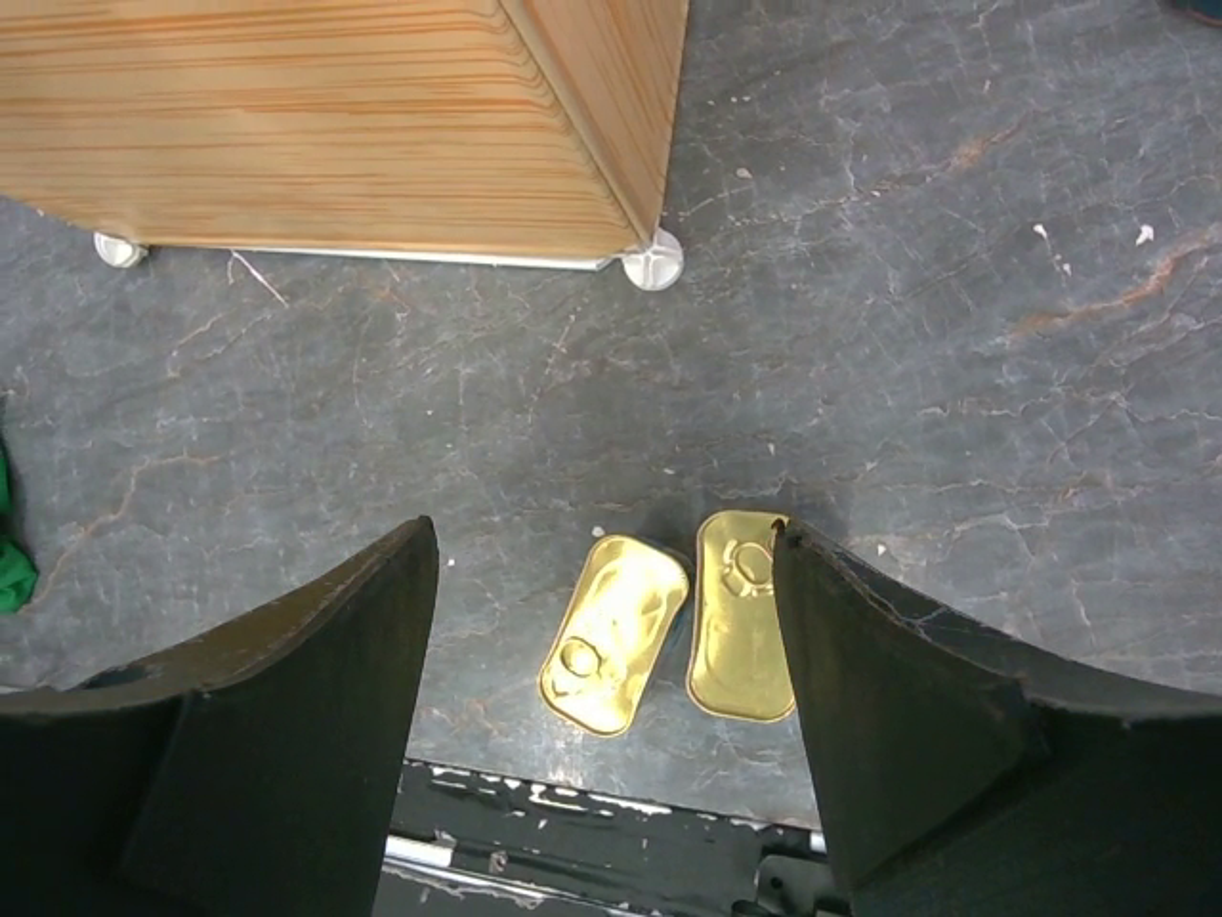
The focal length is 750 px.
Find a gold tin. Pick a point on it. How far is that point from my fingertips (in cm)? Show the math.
Where the fingertips would meet: at (601, 545), depth ≈ 14.9 cm
Gold tin: at (631, 593), depth ≈ 38.4 cm
Forward = object depth − fingertip depth = 38.4 − 14.9 = 23.5 cm
Right of the fingertips ≈ 1.2 cm
Down from the fingertips ≈ 5.1 cm
Distance = √(forward² + right² + down²) = √(23.5² + 1.2² + 5.1²) = 24.1 cm
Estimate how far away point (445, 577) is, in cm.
46.8
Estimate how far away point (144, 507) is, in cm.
54.2
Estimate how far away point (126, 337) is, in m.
0.560
